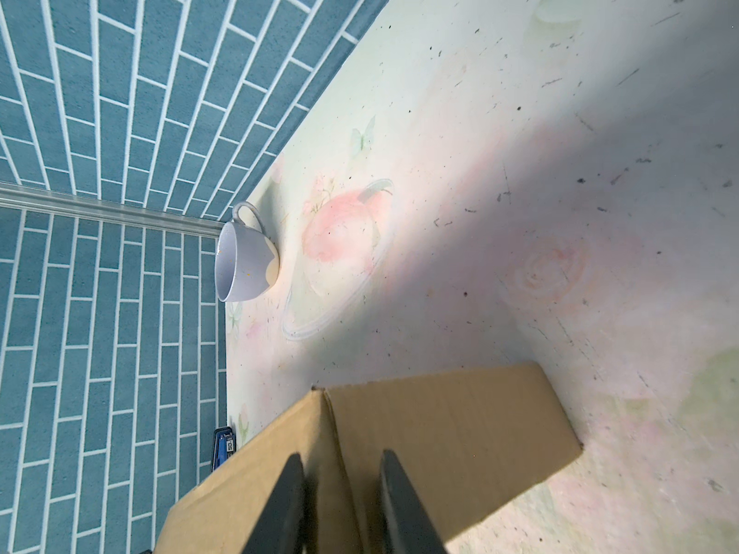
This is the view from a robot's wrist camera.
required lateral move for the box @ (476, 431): right
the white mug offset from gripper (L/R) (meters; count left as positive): 0.137
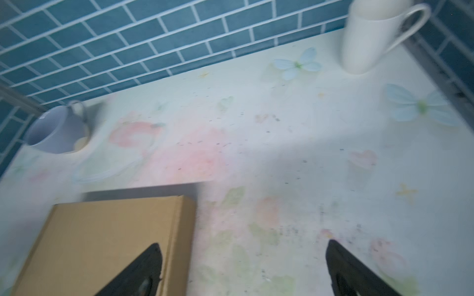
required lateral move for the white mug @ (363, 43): right
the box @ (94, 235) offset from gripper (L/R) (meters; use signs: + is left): 0.236
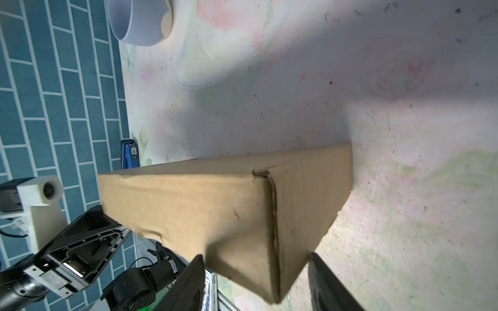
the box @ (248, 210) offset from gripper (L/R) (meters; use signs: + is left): 0.002
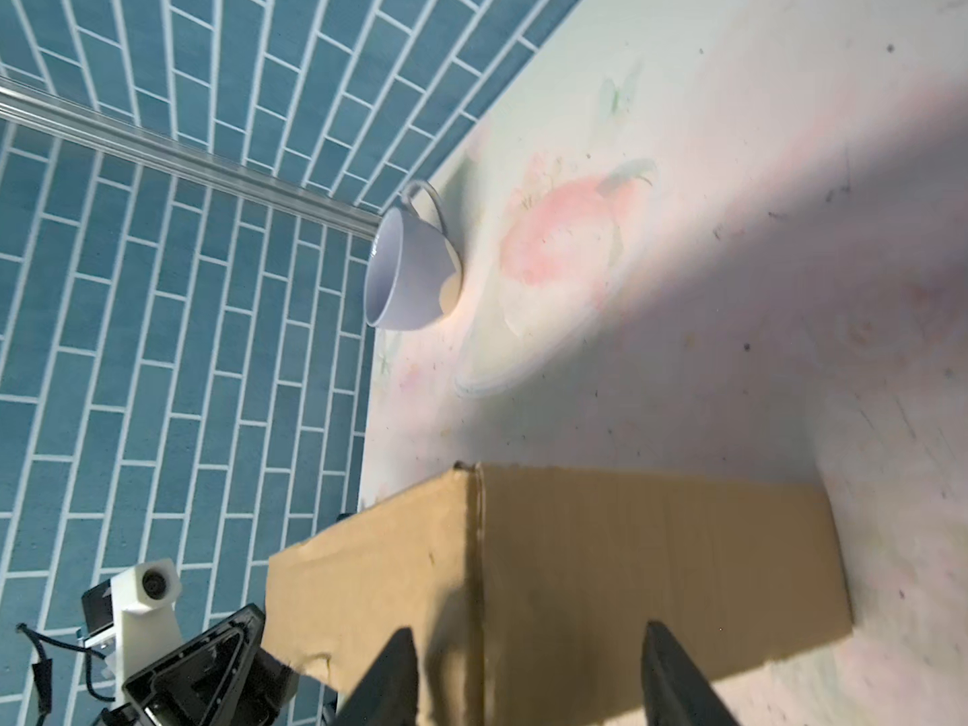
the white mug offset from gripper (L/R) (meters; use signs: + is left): 0.106
